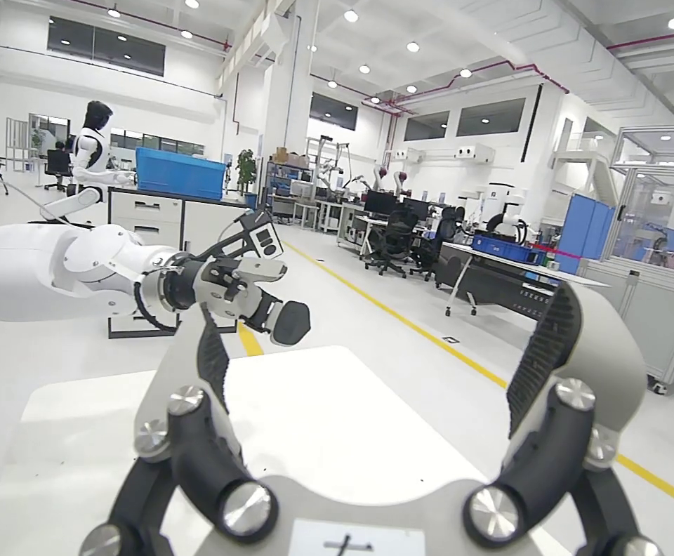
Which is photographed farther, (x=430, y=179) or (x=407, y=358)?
(x=430, y=179)

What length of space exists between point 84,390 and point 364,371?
0.53 meters

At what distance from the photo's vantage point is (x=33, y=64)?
6150 millimetres

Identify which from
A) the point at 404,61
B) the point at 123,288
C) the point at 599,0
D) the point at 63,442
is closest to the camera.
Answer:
the point at 123,288

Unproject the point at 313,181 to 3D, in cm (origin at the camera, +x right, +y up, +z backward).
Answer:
(-39.9, 195.3, -672.0)

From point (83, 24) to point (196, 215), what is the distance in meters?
7.20

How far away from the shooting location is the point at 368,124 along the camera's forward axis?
7.14 m

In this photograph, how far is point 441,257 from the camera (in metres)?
4.58

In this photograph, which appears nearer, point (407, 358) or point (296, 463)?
point (296, 463)

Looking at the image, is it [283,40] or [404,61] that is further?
[404,61]

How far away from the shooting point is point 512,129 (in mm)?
6111

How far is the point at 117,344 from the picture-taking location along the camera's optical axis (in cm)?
214.8

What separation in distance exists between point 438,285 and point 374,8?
4121 mm

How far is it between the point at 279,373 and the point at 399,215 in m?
5.02

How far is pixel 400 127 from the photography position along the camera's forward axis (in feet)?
24.13

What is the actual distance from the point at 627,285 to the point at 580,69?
3.60 m

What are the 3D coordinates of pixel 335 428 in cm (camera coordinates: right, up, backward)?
(0.2, -25.0, -55.8)

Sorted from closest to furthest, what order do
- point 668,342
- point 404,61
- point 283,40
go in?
point 668,342
point 283,40
point 404,61

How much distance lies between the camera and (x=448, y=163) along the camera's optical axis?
6.94 meters

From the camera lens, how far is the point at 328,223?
7.13 metres

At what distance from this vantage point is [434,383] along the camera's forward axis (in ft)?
7.03

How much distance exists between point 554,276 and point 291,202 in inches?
208.84

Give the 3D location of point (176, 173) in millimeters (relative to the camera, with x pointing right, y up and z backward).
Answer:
(-1106, 740, -2392)
